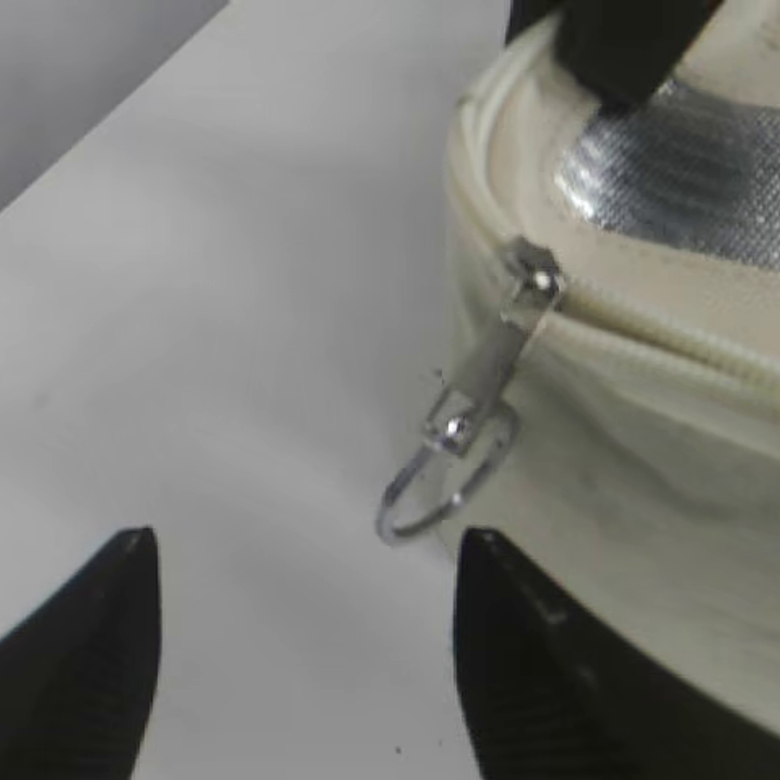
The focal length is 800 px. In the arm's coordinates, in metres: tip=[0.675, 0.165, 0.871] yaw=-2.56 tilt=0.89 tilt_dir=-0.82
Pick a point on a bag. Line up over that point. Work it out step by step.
Bag: pixel (540, 429)
Spot straight below the gripper: (389, 706)
Offset right in the picture ~ 0.041 m
Offset up in the picture ~ 0.039 m
Picture right, in the arm's axes = (cos(yaw), sin(yaw)) = (cos(-2.56), sin(-2.56)) = (-0.836, -0.549)
Picture up, in the arm's axes = (-sin(yaw), cos(yaw)) = (0.549, -0.836)
Move = offset right * picture right + offset up * picture up = 0.041 * (-0.836, -0.549) + 0.039 * (0.549, -0.836) = (-0.013, -0.055) m
Target = tip + move = (0.675, 0.165) + (-0.013, -0.055) = (0.662, 0.110) m
Distance to move = sqrt((-0.013)**2 + (-0.055)**2) = 0.057 m
Already lined up (within 0.02 m)? 0.057 >= 0.02, so no
